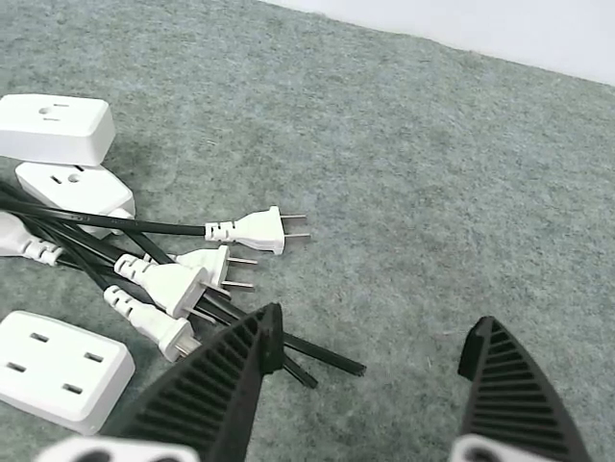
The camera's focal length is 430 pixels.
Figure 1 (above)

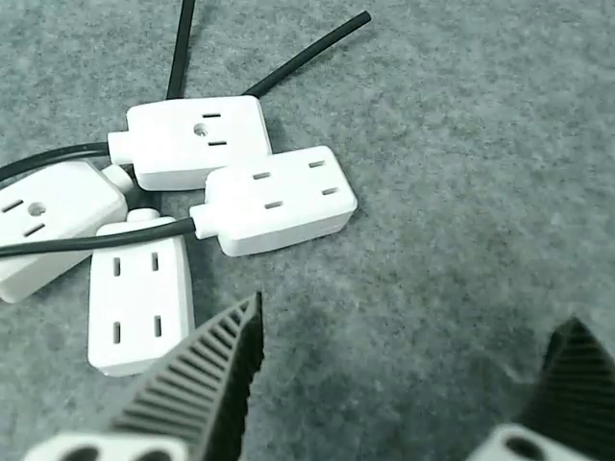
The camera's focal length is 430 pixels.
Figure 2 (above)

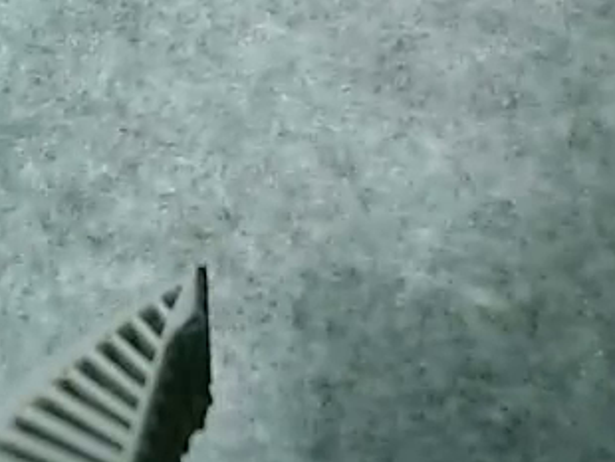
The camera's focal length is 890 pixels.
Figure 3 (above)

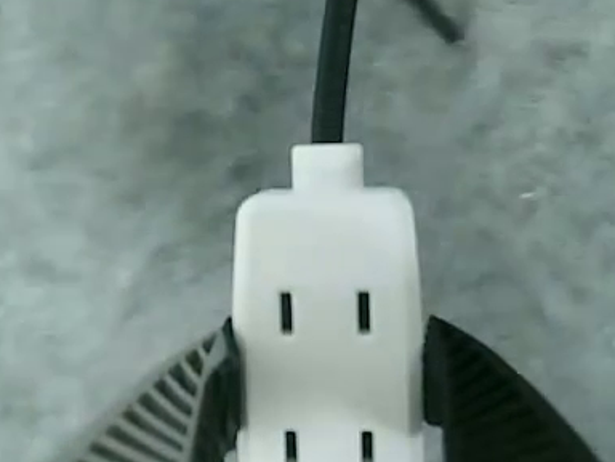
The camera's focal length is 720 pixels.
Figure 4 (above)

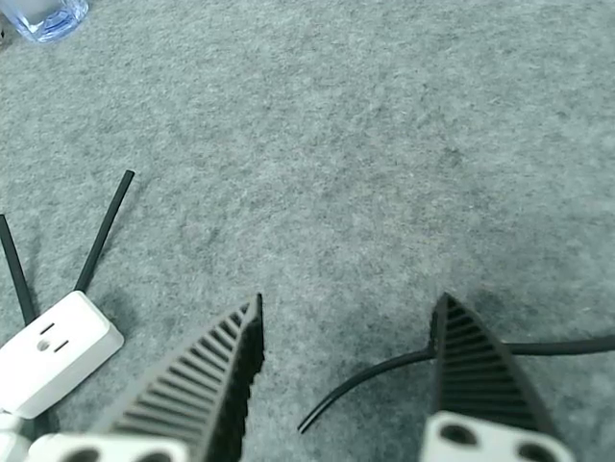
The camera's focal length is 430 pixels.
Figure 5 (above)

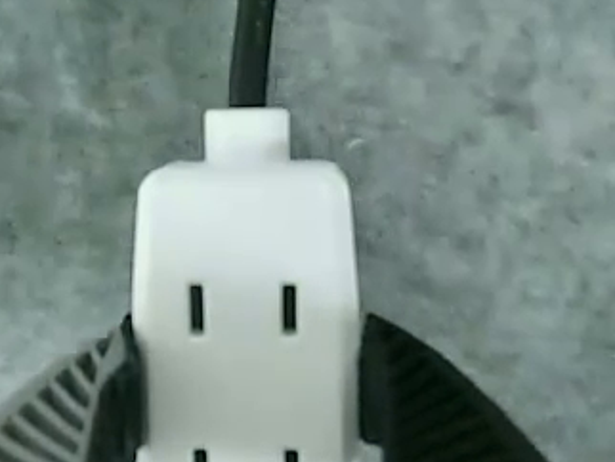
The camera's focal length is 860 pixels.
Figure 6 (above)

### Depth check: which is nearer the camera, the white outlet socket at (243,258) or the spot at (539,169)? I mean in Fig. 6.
The nearer one is the white outlet socket at (243,258).

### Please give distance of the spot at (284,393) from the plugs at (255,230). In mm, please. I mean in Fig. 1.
It comes to 76 mm.

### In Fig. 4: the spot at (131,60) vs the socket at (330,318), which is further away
Looks like the spot at (131,60).

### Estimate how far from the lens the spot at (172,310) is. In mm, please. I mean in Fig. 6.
I'd say 118 mm.

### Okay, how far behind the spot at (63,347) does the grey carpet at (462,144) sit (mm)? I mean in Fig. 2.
Around 43 mm, I think.

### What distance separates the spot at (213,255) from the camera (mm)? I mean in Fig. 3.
It's about 179 mm away.

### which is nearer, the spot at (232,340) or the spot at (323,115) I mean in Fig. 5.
It looks like the spot at (232,340) is nearer.

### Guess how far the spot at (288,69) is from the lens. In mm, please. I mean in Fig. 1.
Its depth is about 294 mm.

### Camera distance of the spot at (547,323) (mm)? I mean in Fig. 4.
Depth: 162 mm.

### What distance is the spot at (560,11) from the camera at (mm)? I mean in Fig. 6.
Estimated at 139 mm.

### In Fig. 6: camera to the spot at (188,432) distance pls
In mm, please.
119 mm, roughly.

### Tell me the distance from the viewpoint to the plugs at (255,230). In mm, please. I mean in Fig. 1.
The plugs at (255,230) sits about 210 mm away.

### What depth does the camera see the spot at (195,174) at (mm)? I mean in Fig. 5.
Depth: 249 mm.

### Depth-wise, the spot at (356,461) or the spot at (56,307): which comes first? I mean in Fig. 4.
The spot at (356,461), by the look of it.

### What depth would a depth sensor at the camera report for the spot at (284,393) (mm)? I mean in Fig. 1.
The depth is 177 mm.

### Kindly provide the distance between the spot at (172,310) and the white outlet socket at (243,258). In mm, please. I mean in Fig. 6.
~12 mm

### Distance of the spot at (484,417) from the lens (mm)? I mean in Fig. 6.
Maybe 104 mm.

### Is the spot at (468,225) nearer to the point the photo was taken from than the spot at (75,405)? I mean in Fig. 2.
No

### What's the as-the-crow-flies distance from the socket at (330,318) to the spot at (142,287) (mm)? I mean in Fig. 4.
Around 79 mm.

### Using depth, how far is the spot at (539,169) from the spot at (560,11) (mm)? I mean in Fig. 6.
approx 25 mm

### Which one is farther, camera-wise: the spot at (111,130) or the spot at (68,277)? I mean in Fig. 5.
I'd go with the spot at (111,130).

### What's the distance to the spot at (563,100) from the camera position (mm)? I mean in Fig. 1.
The spot at (563,100) sits about 326 mm away.

